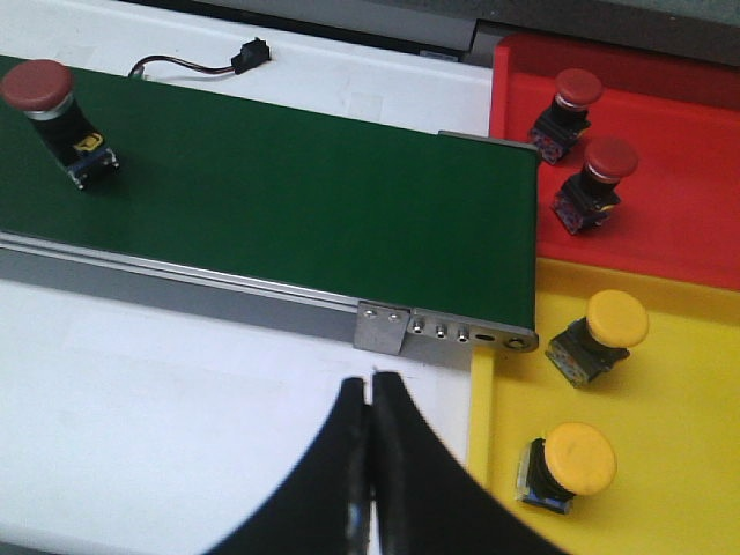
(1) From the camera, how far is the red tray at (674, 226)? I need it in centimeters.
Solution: Looks like 48 centimeters.
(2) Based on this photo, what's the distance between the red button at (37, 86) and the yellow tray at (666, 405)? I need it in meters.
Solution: Around 0.45 meters.
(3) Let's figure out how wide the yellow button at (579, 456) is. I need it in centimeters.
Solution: 4 centimeters or so.
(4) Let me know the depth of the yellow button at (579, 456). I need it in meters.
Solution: The depth is 0.30 meters.
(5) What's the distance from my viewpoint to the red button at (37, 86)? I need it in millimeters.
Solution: Roughly 319 millimeters.
